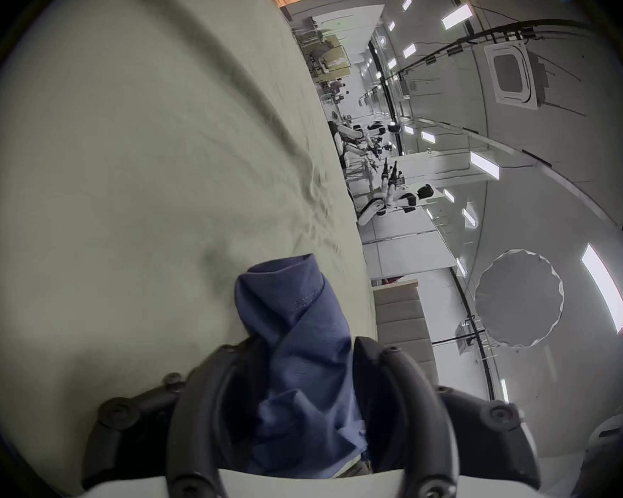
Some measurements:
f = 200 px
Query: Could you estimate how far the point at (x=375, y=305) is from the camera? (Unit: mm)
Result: 1383 mm
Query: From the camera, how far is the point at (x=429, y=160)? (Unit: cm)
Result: 525.2 cm
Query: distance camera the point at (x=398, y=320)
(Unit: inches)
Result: 47.8 in
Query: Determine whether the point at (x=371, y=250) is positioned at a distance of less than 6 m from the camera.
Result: yes
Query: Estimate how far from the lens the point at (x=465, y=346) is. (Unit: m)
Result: 4.886 m
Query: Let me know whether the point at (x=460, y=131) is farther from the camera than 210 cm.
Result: yes
